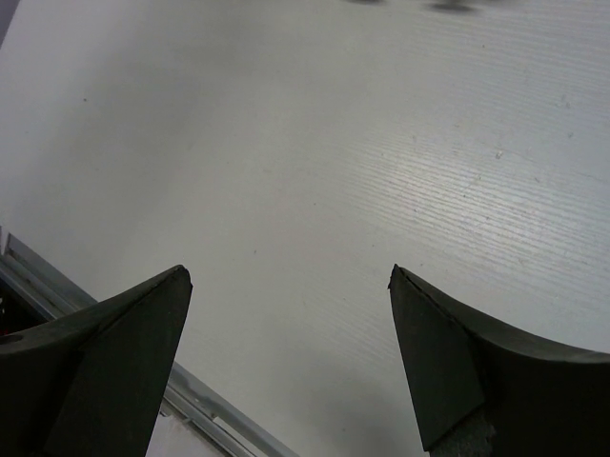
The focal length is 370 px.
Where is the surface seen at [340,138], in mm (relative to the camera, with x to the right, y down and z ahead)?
(31, -85, 332)

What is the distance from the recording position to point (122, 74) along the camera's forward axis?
462mm

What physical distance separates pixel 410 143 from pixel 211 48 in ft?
0.831

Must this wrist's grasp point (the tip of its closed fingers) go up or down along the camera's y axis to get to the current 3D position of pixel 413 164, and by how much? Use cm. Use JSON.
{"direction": "up", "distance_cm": 7.4}

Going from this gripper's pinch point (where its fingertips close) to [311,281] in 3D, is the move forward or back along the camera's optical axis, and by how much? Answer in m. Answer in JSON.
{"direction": "forward", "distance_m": 0.174}

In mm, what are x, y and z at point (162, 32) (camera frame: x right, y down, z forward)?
(-172, -242, 444)

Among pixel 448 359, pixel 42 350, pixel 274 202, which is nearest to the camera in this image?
pixel 42 350

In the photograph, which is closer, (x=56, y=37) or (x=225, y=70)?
(x=225, y=70)

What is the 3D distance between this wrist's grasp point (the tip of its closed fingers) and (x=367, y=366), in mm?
178

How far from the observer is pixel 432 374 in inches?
4.03

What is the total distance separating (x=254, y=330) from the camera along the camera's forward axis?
338 mm

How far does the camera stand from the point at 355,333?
30.2 cm

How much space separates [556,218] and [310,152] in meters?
0.201

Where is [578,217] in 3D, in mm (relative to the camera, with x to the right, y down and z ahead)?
(187, -11, 253)

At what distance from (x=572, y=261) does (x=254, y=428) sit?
287 millimetres

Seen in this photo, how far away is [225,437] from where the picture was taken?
1.127 ft

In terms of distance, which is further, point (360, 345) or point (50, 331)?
point (360, 345)

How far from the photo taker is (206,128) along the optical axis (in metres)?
0.396

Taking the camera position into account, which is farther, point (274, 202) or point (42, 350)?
point (274, 202)

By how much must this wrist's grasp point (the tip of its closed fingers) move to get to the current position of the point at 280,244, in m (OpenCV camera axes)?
(-0.016, -0.007, 0.191)

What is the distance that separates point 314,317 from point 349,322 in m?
0.031

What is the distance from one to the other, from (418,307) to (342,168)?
0.229m

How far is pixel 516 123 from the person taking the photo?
27.7 centimetres

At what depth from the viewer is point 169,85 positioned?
0.427m

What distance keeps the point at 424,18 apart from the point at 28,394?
0.364 m

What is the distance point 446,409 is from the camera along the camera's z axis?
0.092 meters

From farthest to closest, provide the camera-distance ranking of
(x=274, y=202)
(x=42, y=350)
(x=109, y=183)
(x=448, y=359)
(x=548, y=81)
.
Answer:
(x=109, y=183) > (x=274, y=202) > (x=548, y=81) > (x=448, y=359) > (x=42, y=350)
